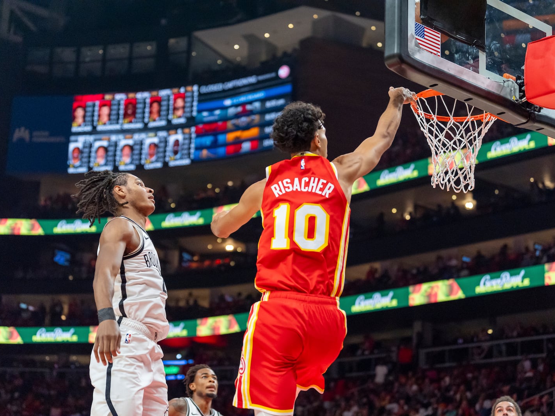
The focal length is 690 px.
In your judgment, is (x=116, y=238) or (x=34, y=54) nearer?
(x=116, y=238)

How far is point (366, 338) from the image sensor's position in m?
20.7

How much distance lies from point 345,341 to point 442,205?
5602mm

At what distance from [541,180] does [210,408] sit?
18.0 meters

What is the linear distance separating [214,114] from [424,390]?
13.4m

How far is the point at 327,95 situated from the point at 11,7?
14477 mm

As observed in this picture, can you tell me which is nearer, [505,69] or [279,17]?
[505,69]

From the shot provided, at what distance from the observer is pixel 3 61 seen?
2933 cm

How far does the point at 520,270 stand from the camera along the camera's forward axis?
698 inches

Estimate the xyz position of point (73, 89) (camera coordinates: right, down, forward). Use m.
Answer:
(-8.70, -5.04, 29.52)

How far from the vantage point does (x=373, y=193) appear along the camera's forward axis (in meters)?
22.7

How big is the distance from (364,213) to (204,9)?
1103 cm

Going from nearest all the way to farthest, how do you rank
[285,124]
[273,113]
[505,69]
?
[285,124], [505,69], [273,113]

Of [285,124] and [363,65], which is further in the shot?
[363,65]

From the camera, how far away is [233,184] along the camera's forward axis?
28706 mm

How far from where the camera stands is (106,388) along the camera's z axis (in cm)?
354

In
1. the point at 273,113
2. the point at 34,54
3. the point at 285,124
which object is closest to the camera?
the point at 285,124

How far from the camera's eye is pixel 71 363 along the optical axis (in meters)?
26.1

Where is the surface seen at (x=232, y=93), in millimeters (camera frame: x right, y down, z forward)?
(-1680, -4282, 25876)

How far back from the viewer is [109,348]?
11.0 feet

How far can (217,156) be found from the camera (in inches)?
1017

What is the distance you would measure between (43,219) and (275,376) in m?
25.5

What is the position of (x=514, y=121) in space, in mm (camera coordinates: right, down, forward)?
(1600, -583, 4649)
